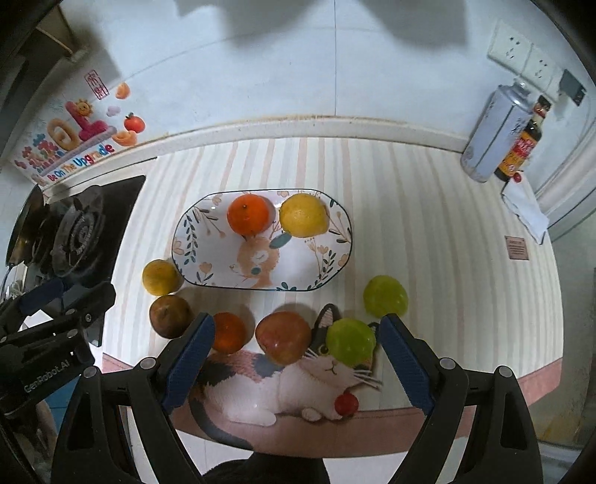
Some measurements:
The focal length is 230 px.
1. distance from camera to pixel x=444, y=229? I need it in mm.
Along the camera's viewing axis, pixel x=444, y=229 is 329 millimeters out.
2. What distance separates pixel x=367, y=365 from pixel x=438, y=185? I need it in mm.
A string stretched from pixel x=367, y=365 to pixel x=438, y=185 would measure 338 millimeters.
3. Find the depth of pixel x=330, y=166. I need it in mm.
In this image, the depth of pixel x=330, y=166 is roughly 392 millimeters.
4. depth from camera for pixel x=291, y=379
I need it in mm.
The distance between the lens and pixel x=291, y=379 is 274 millimeters.
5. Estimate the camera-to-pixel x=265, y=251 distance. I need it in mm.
From the lens, pixel x=265, y=251 is about 336 millimeters away.
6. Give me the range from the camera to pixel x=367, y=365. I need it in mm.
Pixel x=367, y=365 lies at roughly 271 millimeters from the camera.
